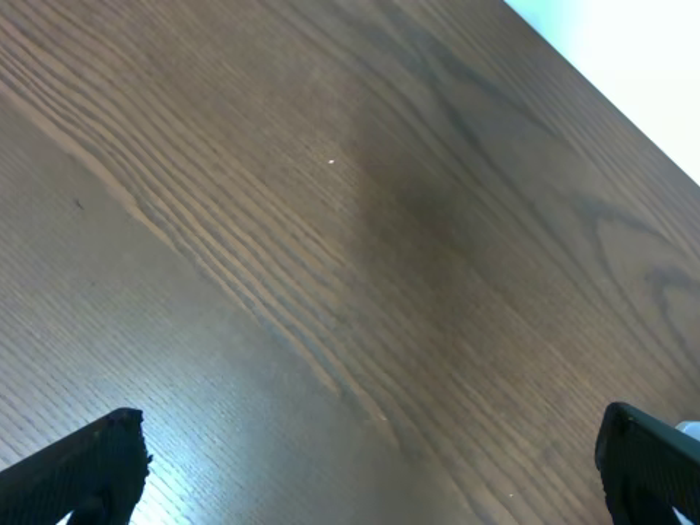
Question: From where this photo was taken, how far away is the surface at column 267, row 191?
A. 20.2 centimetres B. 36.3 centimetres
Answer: B. 36.3 centimetres

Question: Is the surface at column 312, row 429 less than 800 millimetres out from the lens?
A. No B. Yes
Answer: B. Yes

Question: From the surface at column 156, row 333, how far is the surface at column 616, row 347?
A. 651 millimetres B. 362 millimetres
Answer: B. 362 millimetres

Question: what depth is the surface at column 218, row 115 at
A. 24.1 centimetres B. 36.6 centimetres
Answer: B. 36.6 centimetres

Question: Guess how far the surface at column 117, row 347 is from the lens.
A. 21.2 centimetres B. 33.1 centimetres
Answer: B. 33.1 centimetres

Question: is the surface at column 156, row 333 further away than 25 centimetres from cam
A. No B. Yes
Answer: B. Yes

